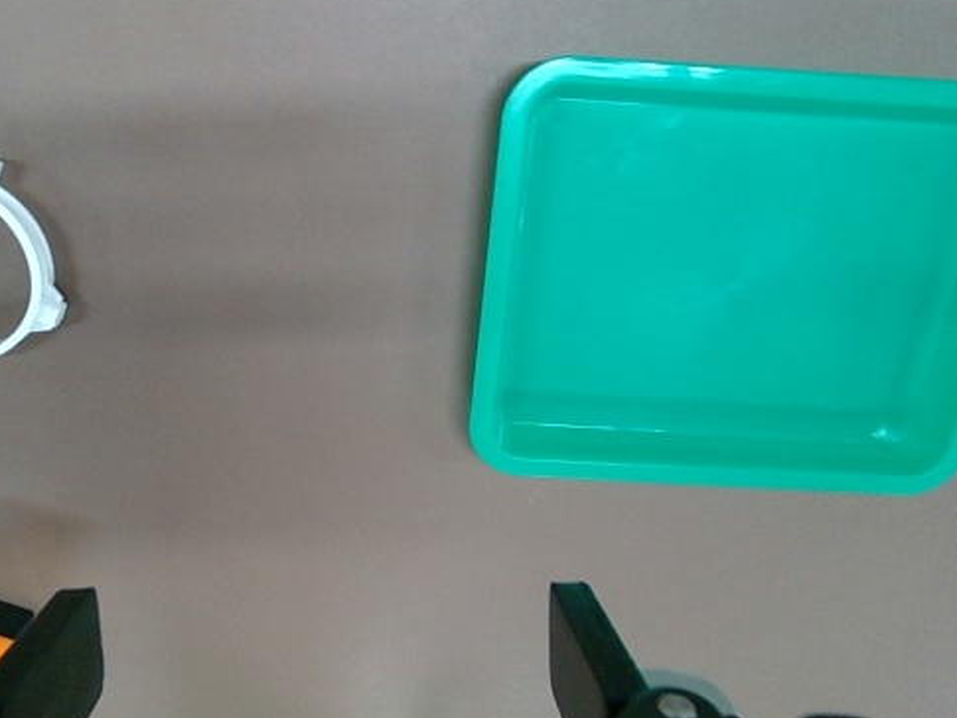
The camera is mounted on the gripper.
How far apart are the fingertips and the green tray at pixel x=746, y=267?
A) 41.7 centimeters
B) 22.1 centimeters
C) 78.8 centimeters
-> A
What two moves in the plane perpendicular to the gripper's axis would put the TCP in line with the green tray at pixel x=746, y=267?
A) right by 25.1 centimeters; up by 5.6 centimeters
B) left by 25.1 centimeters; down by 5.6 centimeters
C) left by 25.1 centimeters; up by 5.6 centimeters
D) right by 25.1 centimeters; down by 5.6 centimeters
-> A
